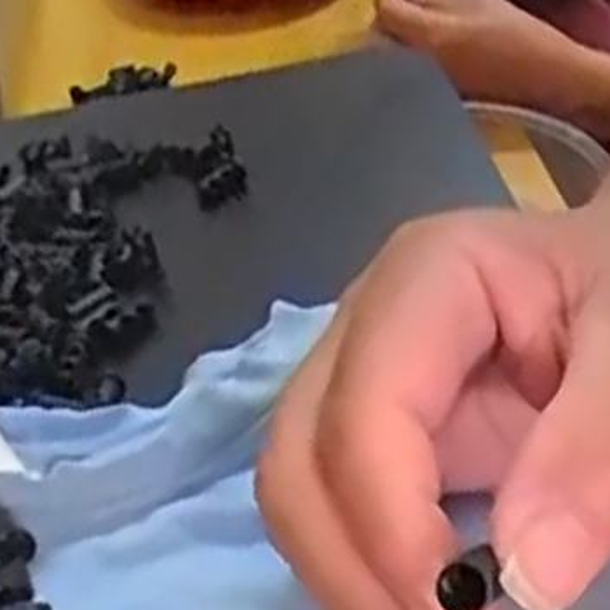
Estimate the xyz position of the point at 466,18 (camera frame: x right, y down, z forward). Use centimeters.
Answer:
(10.0, -17.8, 78.5)

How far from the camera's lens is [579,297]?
0.23 meters

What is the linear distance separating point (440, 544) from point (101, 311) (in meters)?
0.17

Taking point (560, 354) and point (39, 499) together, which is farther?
point (39, 499)

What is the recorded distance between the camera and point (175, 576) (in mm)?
281

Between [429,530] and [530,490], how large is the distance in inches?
0.70

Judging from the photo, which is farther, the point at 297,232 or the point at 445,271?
the point at 297,232

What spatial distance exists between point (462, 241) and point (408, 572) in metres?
0.06

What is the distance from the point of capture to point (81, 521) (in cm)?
29.1

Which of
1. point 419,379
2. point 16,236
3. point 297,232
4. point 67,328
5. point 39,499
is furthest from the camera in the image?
point 297,232

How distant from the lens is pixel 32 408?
1.029 feet

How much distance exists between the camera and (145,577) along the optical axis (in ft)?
0.92

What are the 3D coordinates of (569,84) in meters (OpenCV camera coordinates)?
(0.164, -0.137, 0.776)

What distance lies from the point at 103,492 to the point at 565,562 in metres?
0.13

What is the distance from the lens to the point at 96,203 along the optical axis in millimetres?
395

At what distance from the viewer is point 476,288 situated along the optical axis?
226 millimetres

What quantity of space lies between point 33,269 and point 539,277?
0.606ft

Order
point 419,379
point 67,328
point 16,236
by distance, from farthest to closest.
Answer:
1. point 16,236
2. point 67,328
3. point 419,379

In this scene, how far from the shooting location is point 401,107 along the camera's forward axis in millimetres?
764

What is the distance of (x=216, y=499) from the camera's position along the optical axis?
294 millimetres

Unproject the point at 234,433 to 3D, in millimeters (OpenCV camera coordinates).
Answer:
(-17, 31, 303)

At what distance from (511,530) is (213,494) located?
11.0cm

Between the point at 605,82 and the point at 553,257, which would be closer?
the point at 553,257
